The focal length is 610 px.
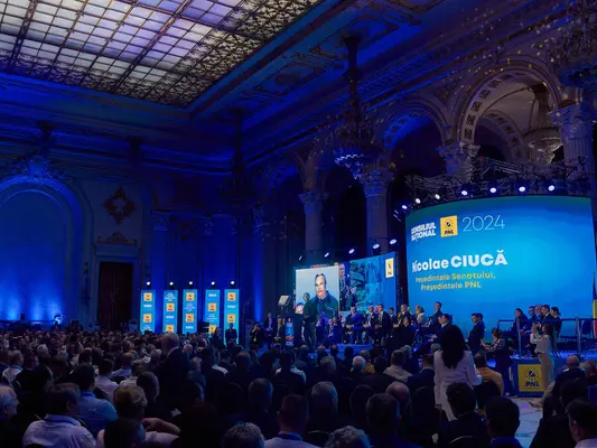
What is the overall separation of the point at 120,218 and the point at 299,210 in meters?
5.93

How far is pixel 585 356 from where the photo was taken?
9.45 m

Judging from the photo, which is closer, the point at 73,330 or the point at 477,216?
the point at 477,216

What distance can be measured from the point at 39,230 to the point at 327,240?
9.10m

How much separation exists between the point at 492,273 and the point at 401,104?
5.21 m

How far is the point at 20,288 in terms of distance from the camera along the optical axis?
18.2 metres

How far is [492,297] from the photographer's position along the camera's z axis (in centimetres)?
1117

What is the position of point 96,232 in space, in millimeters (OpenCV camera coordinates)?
(-6438, 268, 19352)

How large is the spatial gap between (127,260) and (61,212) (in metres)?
2.56

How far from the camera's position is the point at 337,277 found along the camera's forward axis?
15.4 meters

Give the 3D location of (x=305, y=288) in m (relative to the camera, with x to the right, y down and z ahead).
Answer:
(0.18, 1.71, 16.24)

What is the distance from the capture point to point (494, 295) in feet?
36.6

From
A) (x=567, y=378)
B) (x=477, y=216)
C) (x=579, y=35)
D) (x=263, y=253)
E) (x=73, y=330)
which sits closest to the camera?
(x=567, y=378)

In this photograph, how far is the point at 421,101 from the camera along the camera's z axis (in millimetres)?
14039

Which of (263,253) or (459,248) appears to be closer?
(459,248)

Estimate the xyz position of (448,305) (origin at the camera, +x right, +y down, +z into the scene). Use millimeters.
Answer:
(2881, 1560, 11782)

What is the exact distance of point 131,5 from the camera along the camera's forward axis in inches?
493

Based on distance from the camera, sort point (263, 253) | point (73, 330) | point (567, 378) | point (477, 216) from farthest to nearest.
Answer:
point (263, 253) → point (73, 330) → point (477, 216) → point (567, 378)

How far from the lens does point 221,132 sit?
20481mm

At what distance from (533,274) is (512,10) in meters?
5.03

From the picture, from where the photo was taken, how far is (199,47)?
48.0ft

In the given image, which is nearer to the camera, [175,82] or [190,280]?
[175,82]

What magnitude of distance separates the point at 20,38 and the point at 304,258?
9407mm
